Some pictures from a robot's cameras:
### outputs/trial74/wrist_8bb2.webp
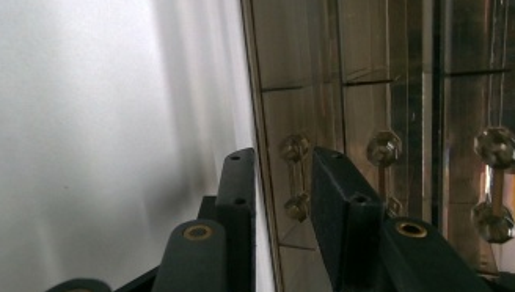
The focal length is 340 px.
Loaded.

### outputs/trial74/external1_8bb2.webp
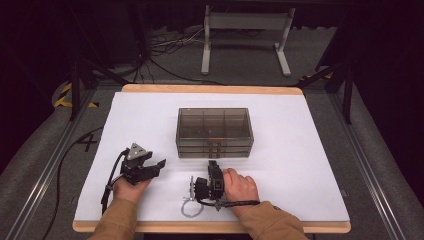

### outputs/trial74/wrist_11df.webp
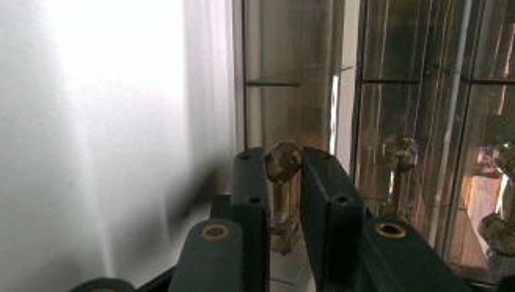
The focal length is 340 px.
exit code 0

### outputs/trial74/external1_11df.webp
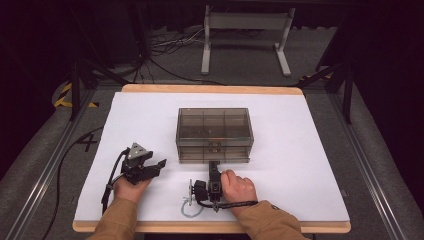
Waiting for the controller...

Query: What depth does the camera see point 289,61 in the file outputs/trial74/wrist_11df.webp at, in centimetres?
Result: 11.0 cm.
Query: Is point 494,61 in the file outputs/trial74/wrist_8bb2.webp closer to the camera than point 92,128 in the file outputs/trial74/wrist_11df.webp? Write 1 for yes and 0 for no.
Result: 0
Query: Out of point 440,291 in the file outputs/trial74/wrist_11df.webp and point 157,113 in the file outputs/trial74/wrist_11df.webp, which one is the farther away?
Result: Point 157,113 in the file outputs/trial74/wrist_11df.webp.
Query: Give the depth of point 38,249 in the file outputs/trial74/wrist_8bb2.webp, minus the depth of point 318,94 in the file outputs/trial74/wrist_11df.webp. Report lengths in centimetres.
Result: -4.7 cm.
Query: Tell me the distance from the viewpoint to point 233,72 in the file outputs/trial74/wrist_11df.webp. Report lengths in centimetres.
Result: 9.5 cm.
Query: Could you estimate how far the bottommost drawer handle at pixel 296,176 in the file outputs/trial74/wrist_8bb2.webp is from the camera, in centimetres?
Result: 13.9 cm.
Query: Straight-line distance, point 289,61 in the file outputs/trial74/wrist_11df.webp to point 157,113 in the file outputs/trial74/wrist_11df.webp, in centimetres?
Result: 5.0 cm.
